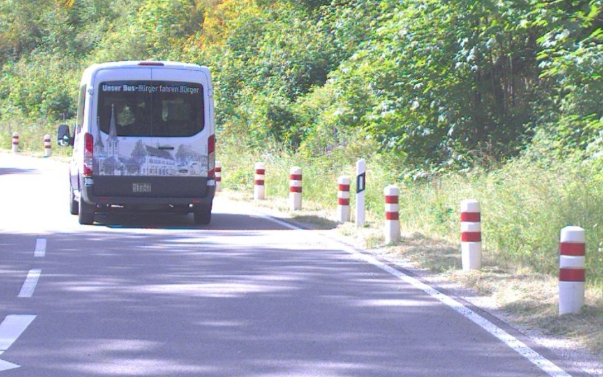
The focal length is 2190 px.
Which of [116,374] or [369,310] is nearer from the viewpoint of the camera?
[116,374]

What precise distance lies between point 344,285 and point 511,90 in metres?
17.5

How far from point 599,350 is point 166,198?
16742 mm

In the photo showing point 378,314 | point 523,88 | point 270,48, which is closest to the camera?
point 378,314

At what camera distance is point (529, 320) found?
699 inches

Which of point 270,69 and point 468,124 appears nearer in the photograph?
point 468,124

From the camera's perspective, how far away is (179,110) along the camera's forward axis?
3162cm

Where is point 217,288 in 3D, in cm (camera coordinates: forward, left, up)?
(2099, 81, -95)

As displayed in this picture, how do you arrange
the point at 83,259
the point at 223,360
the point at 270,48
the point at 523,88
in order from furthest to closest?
1. the point at 270,48
2. the point at 523,88
3. the point at 83,259
4. the point at 223,360

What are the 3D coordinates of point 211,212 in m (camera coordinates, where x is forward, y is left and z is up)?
(32.72, 1.34, -0.36)

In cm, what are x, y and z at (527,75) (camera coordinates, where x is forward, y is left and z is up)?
(3755, -388, 193)

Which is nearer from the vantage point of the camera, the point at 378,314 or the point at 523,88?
the point at 378,314

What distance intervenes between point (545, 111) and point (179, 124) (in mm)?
6264

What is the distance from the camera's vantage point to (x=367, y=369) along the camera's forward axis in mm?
14302

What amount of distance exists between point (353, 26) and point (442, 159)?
24748 millimetres

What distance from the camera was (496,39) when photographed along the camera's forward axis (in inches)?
1359

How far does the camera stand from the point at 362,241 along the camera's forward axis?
2892 cm

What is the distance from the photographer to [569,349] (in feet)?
51.0

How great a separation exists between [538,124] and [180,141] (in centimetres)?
633

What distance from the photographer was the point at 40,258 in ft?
81.9

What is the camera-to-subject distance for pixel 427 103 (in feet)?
119

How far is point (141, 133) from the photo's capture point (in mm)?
31606

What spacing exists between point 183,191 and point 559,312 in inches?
567
